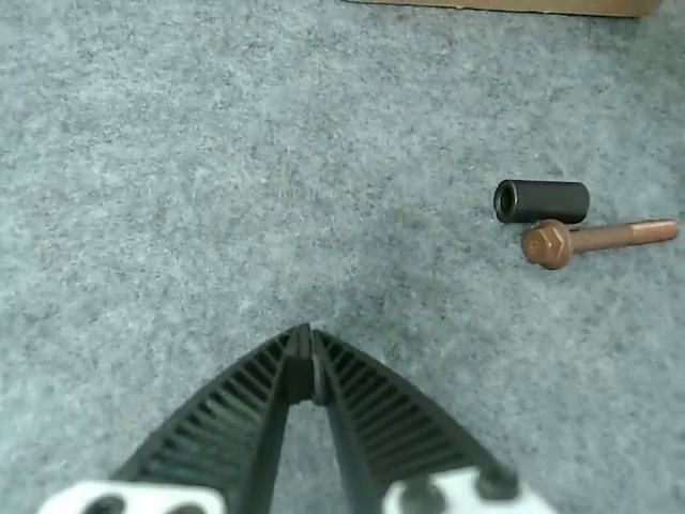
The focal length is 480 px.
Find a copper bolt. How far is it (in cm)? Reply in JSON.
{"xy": [596, 237], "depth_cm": 19.9}
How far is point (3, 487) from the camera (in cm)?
14.1
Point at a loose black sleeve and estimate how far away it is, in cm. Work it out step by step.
Location: (541, 202)
Edge pixels: (541, 181), (541, 219)
Size in pixels = 219 - 181 = 38 px
Physical size ~ 1.6 cm
Distance from the camera = focal length * physical size / size in pixels = 480 * 1.6 / 38 = 20.2 cm
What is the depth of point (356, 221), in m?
0.197
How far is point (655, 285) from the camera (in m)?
0.208
